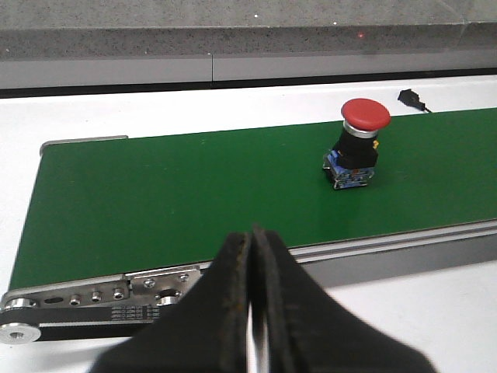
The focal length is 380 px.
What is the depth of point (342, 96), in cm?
57.5
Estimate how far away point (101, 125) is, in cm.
49.0
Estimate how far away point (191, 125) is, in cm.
50.2
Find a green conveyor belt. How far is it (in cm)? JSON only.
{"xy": [119, 206], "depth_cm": 31.5}
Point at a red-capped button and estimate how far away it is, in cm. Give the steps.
Location: (365, 114)
Edge pixels: (342, 111), (390, 117)
Span in the image = sqrt((390 - 342)**2 + (117 - 111)**2) = 48 px
True span ~ 3.6 cm
Depth = focal length * true span / span in the image = 380 * 3.6 / 48 = 28.5 cm
